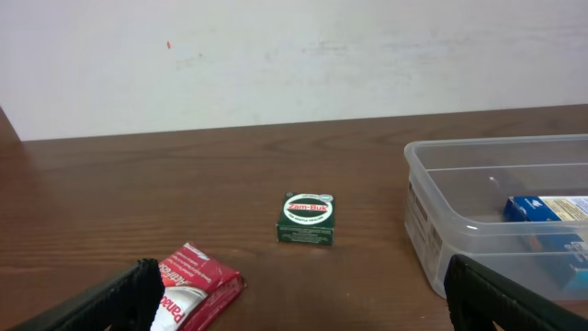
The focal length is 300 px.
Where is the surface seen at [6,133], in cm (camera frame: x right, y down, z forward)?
(-58.2, -6.5, 59.4)

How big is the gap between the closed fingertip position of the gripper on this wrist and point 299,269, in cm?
21.8

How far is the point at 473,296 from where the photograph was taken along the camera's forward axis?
0.080 meters

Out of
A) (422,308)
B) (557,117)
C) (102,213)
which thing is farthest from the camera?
(557,117)

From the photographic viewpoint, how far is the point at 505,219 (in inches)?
13.23

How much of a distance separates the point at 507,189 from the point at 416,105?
1.022ft

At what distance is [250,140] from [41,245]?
335 mm

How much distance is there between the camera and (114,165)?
51.2 centimetres

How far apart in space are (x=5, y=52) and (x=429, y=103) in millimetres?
794

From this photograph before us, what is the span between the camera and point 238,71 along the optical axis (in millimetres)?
559

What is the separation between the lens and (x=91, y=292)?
2.71 inches

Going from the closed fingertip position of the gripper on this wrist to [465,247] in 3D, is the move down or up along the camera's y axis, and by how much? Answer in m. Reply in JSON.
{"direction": "down", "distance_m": 0.026}

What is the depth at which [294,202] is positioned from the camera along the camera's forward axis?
34.7cm

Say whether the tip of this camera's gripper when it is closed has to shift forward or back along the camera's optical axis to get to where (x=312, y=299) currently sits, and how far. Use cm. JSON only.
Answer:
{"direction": "forward", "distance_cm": 17.7}

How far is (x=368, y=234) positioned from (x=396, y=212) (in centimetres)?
5.5

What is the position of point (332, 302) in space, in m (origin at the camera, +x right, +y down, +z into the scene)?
(0.032, 0.123, 0.269)

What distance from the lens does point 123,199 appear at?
423 millimetres

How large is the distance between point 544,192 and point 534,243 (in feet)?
0.578

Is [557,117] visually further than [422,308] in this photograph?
Yes

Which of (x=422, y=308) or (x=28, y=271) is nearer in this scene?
(x=422, y=308)

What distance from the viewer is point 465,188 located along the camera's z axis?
0.335 meters

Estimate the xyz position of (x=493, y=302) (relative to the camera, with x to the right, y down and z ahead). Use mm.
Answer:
(48, 33, 72)

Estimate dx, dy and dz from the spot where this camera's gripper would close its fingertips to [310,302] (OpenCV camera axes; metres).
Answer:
(0.013, 0.090, 0.175)

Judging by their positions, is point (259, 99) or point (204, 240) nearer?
point (204, 240)

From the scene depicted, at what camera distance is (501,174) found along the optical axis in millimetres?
326

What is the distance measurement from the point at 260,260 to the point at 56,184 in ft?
1.247

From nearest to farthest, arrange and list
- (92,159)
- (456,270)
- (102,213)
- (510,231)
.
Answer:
(456,270), (510,231), (102,213), (92,159)
